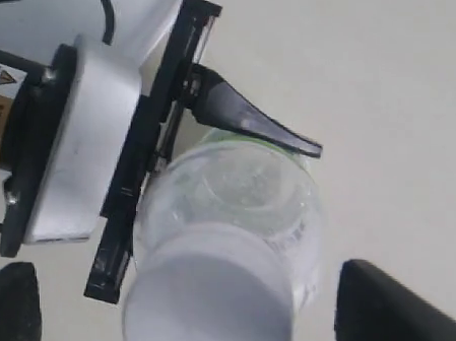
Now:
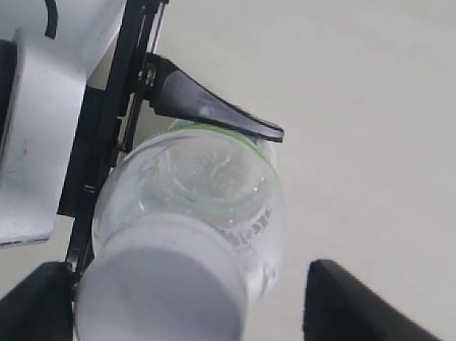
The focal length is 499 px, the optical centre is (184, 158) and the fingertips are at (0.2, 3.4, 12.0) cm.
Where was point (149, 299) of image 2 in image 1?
[197, 305]
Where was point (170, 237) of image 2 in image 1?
[222, 246]
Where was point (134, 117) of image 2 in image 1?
[175, 124]
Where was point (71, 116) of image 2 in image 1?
[123, 121]
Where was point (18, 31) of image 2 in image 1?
[80, 37]
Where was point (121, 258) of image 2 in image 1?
[172, 262]
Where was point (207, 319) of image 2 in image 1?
[254, 325]
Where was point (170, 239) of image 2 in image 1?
[224, 248]
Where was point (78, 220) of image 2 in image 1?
[111, 221]
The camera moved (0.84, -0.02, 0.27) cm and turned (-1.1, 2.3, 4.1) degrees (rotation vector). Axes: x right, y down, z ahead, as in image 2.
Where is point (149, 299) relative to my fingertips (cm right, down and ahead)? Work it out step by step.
Match in image 1: (197, 305)
Lens distortion: small
Corrected for the turn = (197, 305) rotated by (1.1, -2.3, -4.1) degrees = (187, 294)
Disparity in x = 187 - 149 = 38 px
Pixels from centre = 187 - 184 = 3 px
Depth = (focal length * move right - pixels from centre * move ahead) / disparity = (499 * 0.84 - 3 * 0.27) / 38 = (419.16 - 0.81) / 38 = 418.35 / 38 = 11.0 cm
Right of the camera = (x - centre x) * depth / focal length = (149 - 184) * 11.0 / 499 = -0.8 cm
Down from the camera = (y - centre y) * depth / focal length = (299 - 158) * 11.0 / 499 = 3.1 cm
Offset = (right, down, depth) - fingertips = (-0.8, 3.1, 11.0) - (0.2, 3.4, 12.0) = (-1.0, -0.3, -1.0) cm
Would the fingertips close on that exact spot? yes
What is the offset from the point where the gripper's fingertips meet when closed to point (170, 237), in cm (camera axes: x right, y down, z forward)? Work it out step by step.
Match in image 1: (222, 246)
Lens distortion: small
Corrected for the turn = (222, 246) rotated by (1.1, -2.3, -4.1) degrees = (208, 234)
Disparity in x = 208 - 170 = 38 px
Pixels from centre = 208 - 184 = 24 px
Depth = (focal length * move right - pixels from centre * move ahead) / disparity = (499 * 0.84 - 24 * 0.27) / 38 = (419.16 - 6.48) / 38 = 412.68 / 38 = 10.9 cm
Right of the camera = (x - centre x) * depth / focal length = (170 - 184) * 10.9 / 499 = -0.3 cm
Down from the camera = (y - centre y) * depth / focal length = (237 - 158) * 10.9 / 499 = 1.7 cm
Offset = (right, down, depth) - fingertips = (-0.3, 1.7, 10.9) - (0.2, 3.4, 12.0) = (-0.5, -1.7, -1.1) cm
Would the fingertips close on that exact spot? no
